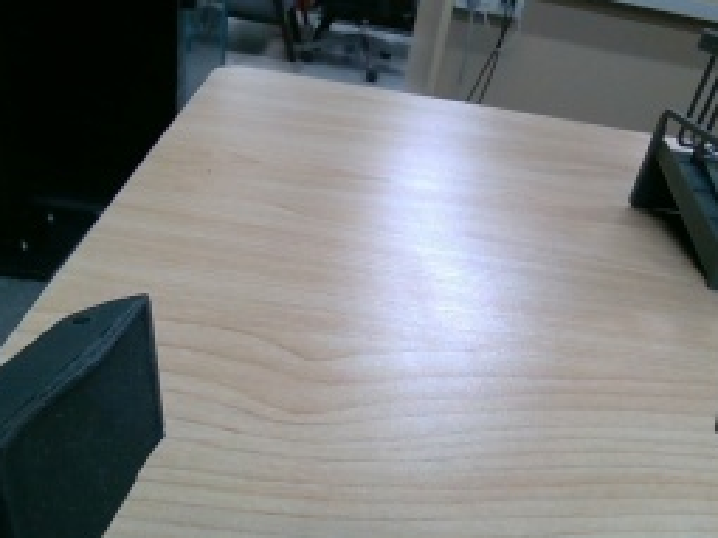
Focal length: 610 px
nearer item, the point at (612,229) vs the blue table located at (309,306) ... not visible
depth at the point at (446,122) ... 45.6 cm
measured depth of the pale wooden table located at (406,269) ... 26.2 cm
